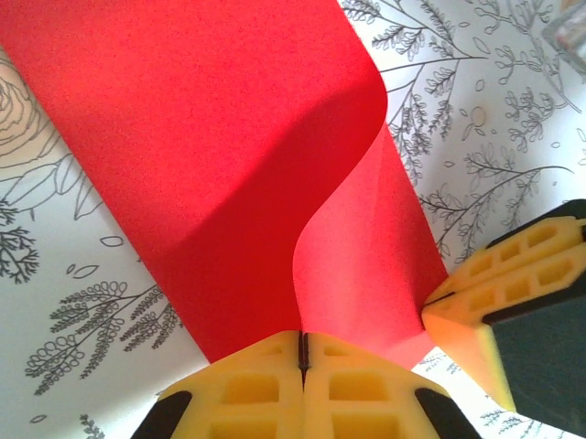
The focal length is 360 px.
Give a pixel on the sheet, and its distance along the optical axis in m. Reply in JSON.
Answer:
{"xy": [229, 137], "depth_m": 0.110}

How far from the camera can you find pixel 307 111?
0.121m

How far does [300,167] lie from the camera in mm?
120

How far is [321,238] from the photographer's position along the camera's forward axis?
0.123 m

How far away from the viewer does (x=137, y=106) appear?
0.321 feet

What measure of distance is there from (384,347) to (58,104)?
0.434 feet

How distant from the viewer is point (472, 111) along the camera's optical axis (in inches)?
6.10

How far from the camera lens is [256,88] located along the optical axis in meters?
0.113

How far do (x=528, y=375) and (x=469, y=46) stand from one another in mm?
131

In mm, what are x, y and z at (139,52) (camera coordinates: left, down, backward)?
(43, -46, -98)

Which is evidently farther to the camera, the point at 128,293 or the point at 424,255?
the point at 424,255

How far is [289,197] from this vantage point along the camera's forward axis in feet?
0.390

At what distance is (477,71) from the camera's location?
15.5 cm

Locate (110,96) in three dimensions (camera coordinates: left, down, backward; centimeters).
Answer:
(5.0, -3.3, -9.5)

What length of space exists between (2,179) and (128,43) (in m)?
0.048

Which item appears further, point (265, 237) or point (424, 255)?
point (424, 255)

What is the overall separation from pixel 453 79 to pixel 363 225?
0.077m

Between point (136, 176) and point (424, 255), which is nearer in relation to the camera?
point (136, 176)
